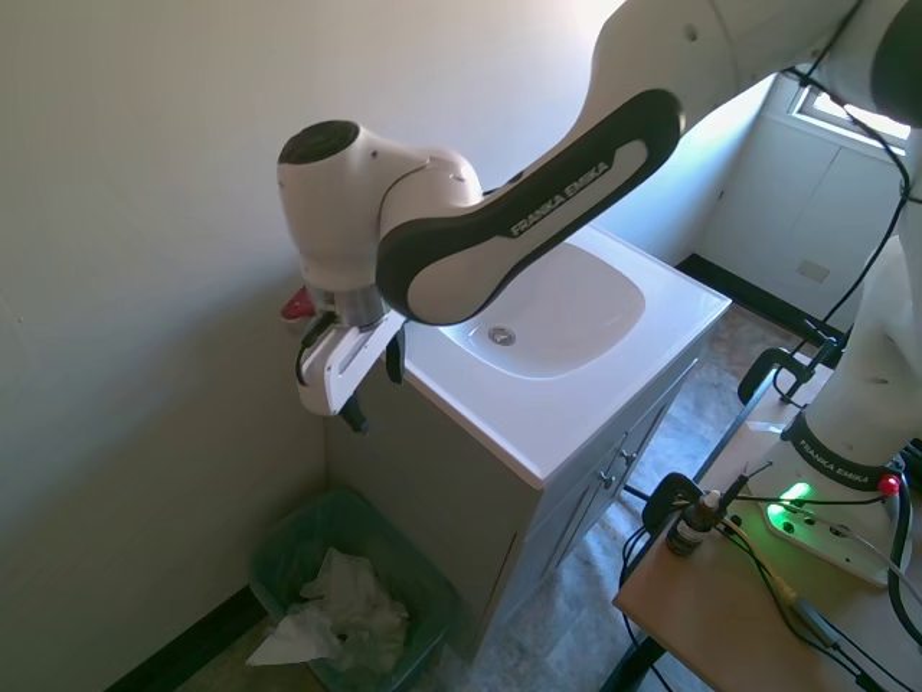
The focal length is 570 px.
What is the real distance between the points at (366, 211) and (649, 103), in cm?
23.8
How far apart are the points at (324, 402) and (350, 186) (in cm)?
21.8
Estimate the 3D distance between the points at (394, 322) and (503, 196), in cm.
26.4
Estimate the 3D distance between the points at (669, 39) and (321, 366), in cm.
39.4
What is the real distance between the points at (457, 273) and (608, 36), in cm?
21.4
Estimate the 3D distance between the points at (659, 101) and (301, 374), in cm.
38.0
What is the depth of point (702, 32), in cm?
40.9
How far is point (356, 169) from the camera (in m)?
0.467
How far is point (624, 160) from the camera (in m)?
0.421
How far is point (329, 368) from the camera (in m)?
0.555
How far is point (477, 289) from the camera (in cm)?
44.9
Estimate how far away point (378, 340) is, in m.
0.633
